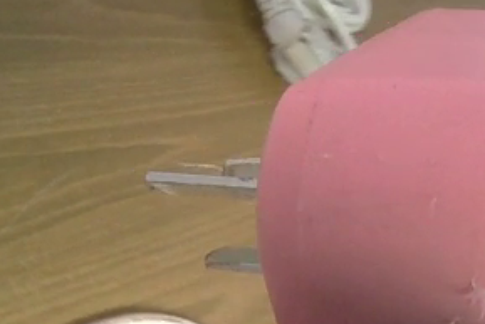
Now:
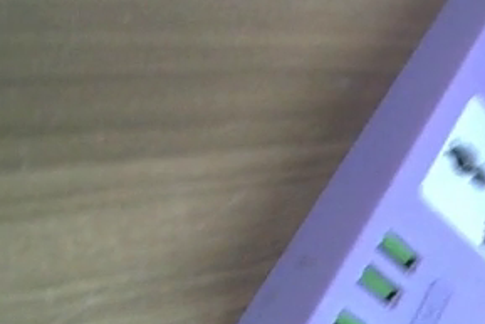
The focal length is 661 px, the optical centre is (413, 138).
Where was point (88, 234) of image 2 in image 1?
out of view
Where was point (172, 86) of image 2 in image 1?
out of view
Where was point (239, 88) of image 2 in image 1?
out of view
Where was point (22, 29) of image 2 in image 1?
out of view
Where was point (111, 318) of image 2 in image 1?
out of view
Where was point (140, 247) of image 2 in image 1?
out of view
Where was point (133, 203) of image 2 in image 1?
out of view
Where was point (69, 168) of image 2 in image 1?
out of view
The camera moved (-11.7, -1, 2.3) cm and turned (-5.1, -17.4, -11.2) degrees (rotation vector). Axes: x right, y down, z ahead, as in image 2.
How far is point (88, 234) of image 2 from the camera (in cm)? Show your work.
Same point in image 1: out of view, so can't triangulate
Depth by eye ~ 14.7 cm
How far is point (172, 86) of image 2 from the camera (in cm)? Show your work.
Same point in image 1: out of view, so can't triangulate
Depth by eye ~ 16.1 cm
